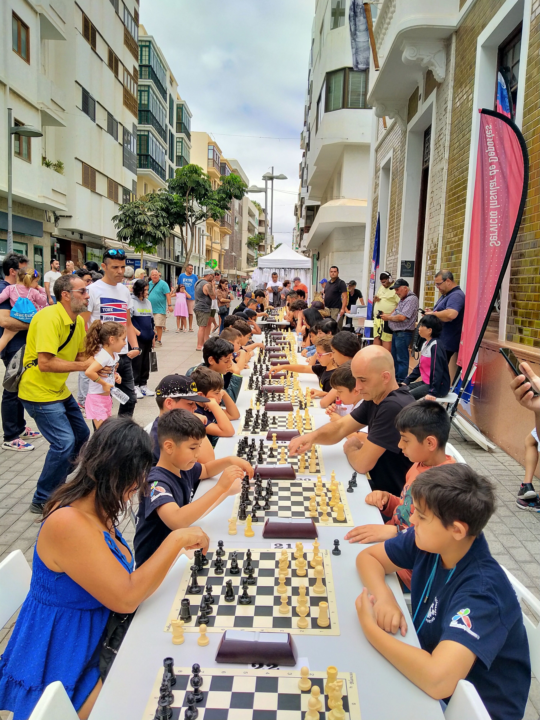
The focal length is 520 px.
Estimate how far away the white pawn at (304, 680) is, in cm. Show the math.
Opposite edges: (302, 666), (307, 691)
Physical size ≈ 7.2 cm
Size in pixels = √((307 - 302)² + (691 - 666)²) = 25 px
Depth = focal length × physical size / size in pixels = 520 × 7.2 / 25 = 149.8 cm
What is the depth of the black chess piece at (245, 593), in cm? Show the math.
Opposite edges: (245, 578), (245, 604)
Physical size ≈ 9.6 cm
Size in pixels = 604 - 578 = 26 px
Depth = focal length × physical size / size in pixels = 520 × 9.6 / 26 = 192.0 cm
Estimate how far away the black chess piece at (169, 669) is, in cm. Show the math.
Opposite edges: (167, 657), (171, 686)
Physical size ≈ 8.4 cm
Size in pixels = √((171 - 167)² + (686 - 657)²) = 29 px
Depth = focal length × physical size / size in pixels = 520 × 8.4 / 29 = 150.6 cm
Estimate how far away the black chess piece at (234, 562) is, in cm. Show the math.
Opposite edges: (235, 550), (235, 574)
Physical size ≈ 9.3 cm
Size in pixels = 574 - 550 = 24 px
Depth = focal length × physical size / size in pixels = 520 × 9.3 / 24 = 201.5 cm
